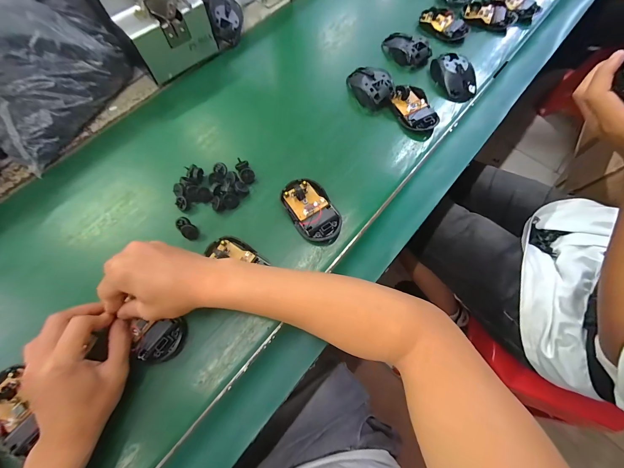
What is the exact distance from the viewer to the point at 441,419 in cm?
21.3

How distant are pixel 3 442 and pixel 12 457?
1.8 cm

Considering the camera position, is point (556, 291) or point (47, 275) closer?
point (47, 275)

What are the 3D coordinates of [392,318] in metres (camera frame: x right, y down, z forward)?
(0.075, 0.080, 0.258)

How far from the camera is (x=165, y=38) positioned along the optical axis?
41.2cm

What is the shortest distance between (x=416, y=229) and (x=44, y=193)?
522mm

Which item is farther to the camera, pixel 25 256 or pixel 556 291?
pixel 556 291

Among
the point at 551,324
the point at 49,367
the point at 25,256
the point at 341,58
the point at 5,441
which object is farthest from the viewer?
the point at 341,58

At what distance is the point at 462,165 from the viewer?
15.86 inches

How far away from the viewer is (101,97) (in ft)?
1.40

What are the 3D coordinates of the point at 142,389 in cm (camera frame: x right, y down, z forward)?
(-18.5, 17.0, 30.0)

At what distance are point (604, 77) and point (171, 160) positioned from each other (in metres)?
0.52

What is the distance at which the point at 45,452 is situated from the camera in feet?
0.81

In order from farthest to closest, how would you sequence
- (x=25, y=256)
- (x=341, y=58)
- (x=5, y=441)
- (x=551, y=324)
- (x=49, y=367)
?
(x=341, y=58) → (x=551, y=324) → (x=25, y=256) → (x=5, y=441) → (x=49, y=367)

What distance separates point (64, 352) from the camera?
0.821 feet

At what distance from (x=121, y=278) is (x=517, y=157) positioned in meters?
1.60

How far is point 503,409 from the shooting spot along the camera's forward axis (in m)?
0.20

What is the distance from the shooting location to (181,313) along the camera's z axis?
0.27 metres

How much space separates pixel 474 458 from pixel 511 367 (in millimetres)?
510

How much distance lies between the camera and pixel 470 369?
22.1cm

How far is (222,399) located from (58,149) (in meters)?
0.43

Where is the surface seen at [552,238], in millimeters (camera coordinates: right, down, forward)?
(469, 9, 538)
